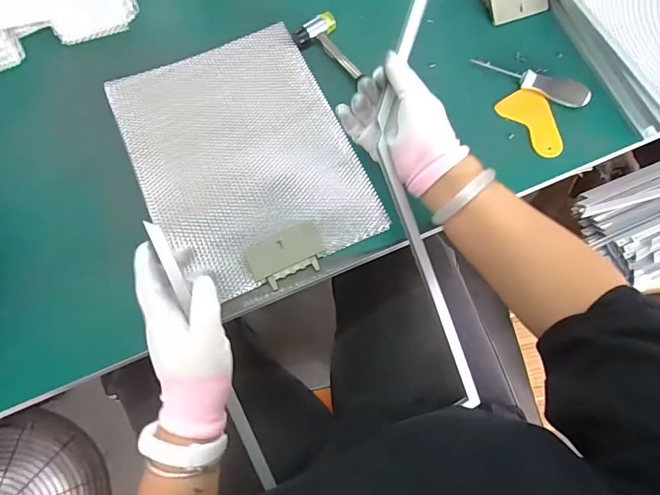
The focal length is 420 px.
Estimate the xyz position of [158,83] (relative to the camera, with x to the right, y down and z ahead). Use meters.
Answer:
(-0.221, -0.213, 0.556)

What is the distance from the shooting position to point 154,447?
14.18 inches

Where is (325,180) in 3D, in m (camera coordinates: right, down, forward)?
(-0.006, -0.082, 0.520)

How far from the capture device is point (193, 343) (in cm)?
36.5

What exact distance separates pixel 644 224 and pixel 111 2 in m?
0.848

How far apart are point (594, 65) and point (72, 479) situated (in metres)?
1.232

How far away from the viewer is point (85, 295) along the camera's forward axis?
0.623 m

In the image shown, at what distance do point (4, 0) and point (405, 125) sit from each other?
56.2 centimetres

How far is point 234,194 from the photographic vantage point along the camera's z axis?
520 mm

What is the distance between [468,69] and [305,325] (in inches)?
30.62

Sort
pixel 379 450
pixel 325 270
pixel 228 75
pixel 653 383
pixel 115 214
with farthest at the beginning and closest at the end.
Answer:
pixel 115 214
pixel 228 75
pixel 325 270
pixel 379 450
pixel 653 383

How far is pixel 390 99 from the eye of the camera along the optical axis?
43.2 cm

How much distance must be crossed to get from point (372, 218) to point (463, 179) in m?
0.130

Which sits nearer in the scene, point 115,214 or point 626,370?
point 626,370

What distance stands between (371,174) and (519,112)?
0.215m

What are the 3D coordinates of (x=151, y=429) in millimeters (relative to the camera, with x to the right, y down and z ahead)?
(-150, 154, 370)

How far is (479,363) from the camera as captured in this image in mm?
587

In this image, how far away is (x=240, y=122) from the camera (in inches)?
21.49

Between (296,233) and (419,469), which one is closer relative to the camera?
(419,469)

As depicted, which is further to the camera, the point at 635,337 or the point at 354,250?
the point at 354,250

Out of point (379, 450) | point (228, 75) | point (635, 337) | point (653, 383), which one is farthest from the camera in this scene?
point (228, 75)

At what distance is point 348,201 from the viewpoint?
0.510 metres

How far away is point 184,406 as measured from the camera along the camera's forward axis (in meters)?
0.367
